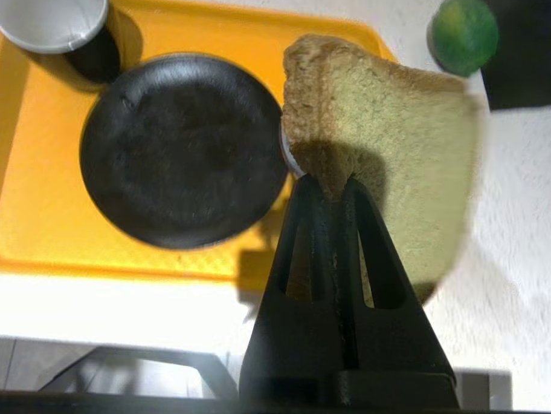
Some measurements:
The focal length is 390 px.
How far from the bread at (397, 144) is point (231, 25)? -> 350 millimetres
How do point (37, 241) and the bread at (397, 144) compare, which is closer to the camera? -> The bread at (397, 144)
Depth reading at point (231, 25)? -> 426 millimetres
